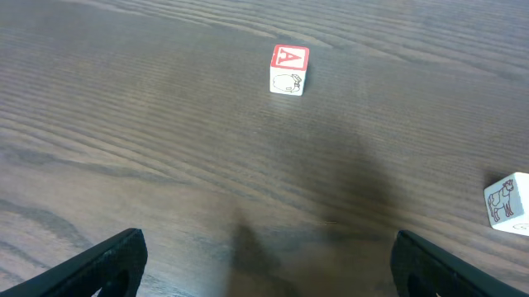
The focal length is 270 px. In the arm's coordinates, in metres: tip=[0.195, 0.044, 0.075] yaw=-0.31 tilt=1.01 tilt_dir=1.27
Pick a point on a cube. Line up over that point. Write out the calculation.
Cube: at (507, 193)
Going straight down, the gripper lands at: (265, 274)
Error right in the image ≈ 0.157 m
Error up in the image ≈ 0.046 m
Image right, in the arm's axes = (cos(yaw), sin(yaw)) = (cos(-0.31), sin(-0.31)) = (0.952, -0.305)
Image up, in the arm's axes = (-sin(yaw), cos(yaw)) = (0.305, 0.952)
Move = error right × image right + error up × image up = 0.157 × (0.952, -0.305) + 0.046 × (0.305, 0.952) = (0.163, -0.004) m
Goal = tip + move = (0.195, 0.044) + (0.163, -0.004) = (0.358, 0.040) m
Length of the move = √(0.163² + (-0.004)²) = 0.163 m
Lined up before the move (within 0.02 m)? 0.163 ≥ 0.02, so no
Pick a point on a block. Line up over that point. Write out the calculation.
Block: at (289, 63)
Going straight down, the gripper lands at: (265, 274)
Error right in the image ≈ 0.019 m
Error up in the image ≈ 0.158 m
Image right, in the arm's axes = (cos(yaw), sin(yaw)) = (cos(-0.31), sin(-0.31)) = (0.952, -0.305)
Image up, in the arm's axes = (-sin(yaw), cos(yaw)) = (0.305, 0.952)
Move = error right × image right + error up × image up = 0.019 × (0.952, -0.305) + 0.158 × (0.305, 0.952) = (0.066, 0.145) m
Goal = tip + move = (0.195, 0.044) + (0.066, 0.145) = (0.261, 0.189) m
Length of the move = √(0.066² + 0.145²) = 0.159 m
Lined up before the move (within 0.02 m)? 0.159 ≥ 0.02, so no
